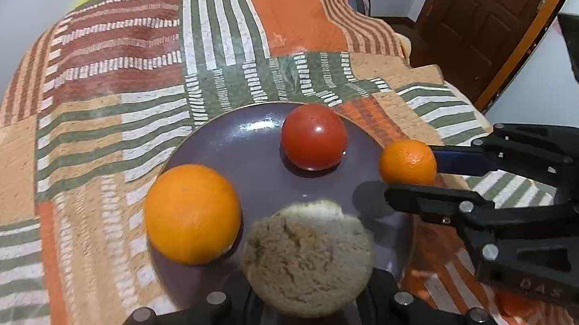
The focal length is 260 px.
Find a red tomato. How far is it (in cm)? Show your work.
Position in the image: (313, 143)
Edge pixels: (314, 103), (314, 174)
Span in the image = 174 - 103 = 71 px
Actual span ~ 5.1 cm
Distance from the camera = focal length * actual span / span in the image = 260 * 5.1 / 71 = 18.7 cm
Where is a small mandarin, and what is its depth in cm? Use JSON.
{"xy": [408, 162], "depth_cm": 12.6}
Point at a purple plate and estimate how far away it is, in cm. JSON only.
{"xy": [244, 137], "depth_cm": 20.0}
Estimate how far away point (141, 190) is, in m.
0.178
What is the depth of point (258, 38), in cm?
27.2
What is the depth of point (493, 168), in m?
0.123
